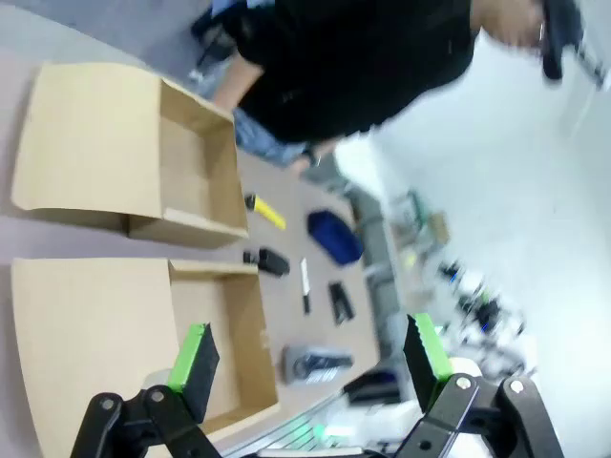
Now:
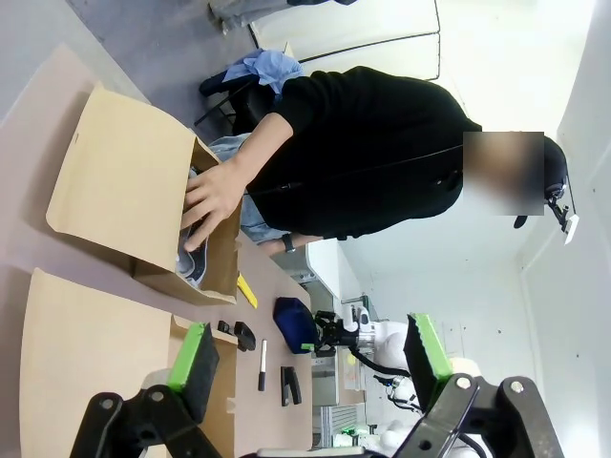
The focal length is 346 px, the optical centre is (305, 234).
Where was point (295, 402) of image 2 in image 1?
[349, 316]
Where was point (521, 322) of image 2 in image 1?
[576, 197]
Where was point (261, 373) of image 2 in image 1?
[304, 295]
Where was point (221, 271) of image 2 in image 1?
[227, 205]
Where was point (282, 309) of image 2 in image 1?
[316, 224]
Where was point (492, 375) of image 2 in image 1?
[555, 255]
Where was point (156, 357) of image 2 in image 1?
[159, 309]
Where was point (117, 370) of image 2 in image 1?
[120, 333]
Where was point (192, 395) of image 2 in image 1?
on the gripper
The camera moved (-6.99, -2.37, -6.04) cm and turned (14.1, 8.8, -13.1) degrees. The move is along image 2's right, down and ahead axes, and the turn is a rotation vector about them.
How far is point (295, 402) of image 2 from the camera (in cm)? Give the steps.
Same point in image 1: (349, 316)
Lens distortion: too large to triangulate
Depth ≈ 96.7 cm
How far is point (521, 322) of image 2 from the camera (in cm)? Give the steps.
Same point in image 1: (576, 197)
Lens distortion: too large to triangulate
Depth ≈ 317.0 cm
